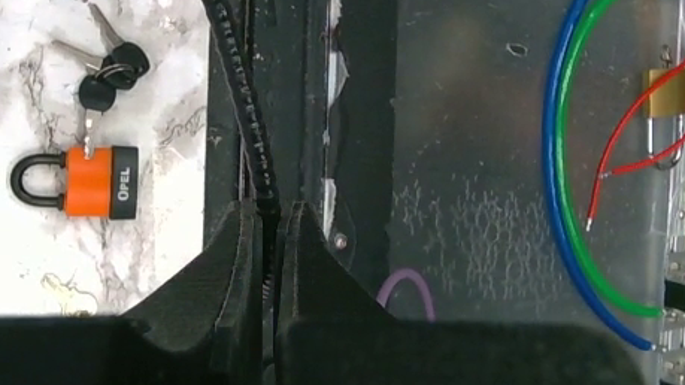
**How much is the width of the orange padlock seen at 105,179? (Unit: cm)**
4.0

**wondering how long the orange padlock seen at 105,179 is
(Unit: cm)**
7.2

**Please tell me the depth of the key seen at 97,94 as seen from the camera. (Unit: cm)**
36.2

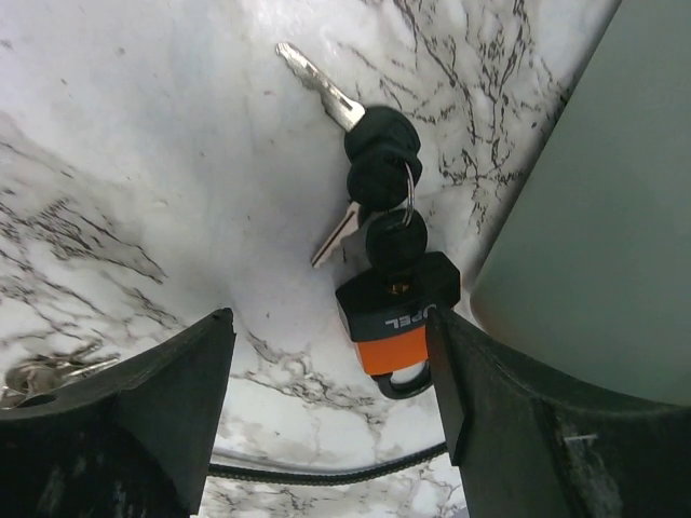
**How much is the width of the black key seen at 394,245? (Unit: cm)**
2.3

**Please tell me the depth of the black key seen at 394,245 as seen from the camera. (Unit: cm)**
14.7

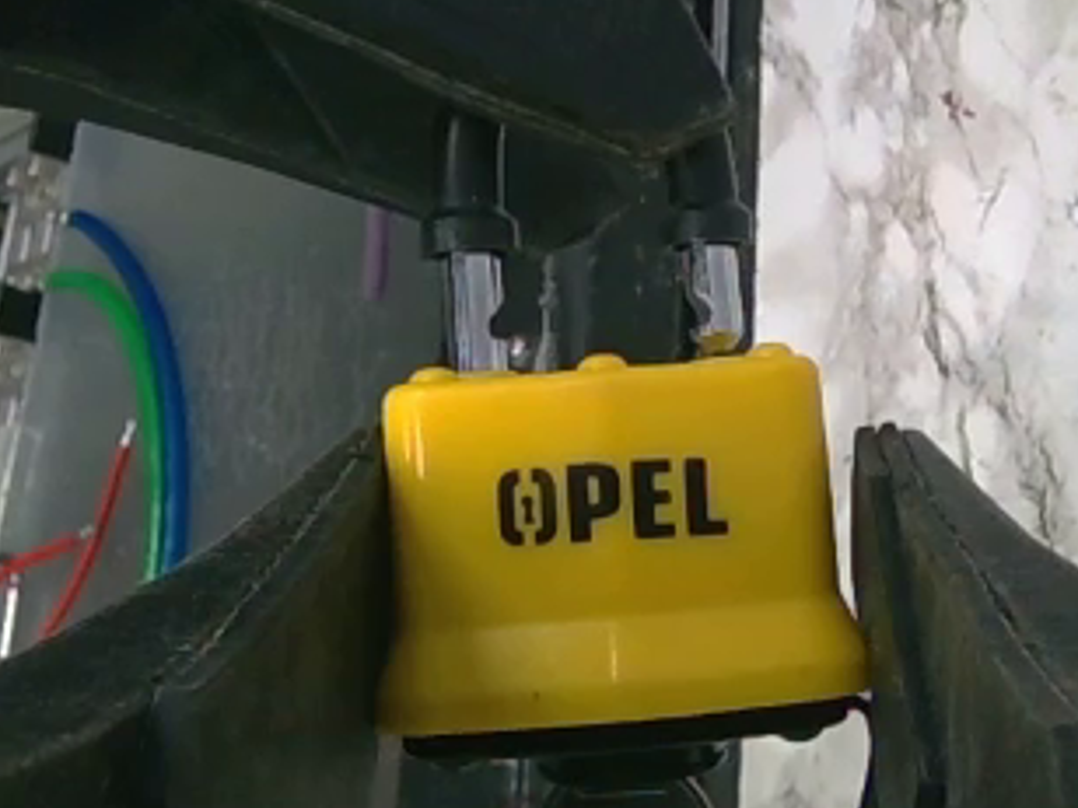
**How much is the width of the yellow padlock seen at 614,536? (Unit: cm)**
4.1

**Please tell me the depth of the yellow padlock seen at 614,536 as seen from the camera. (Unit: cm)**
13.0

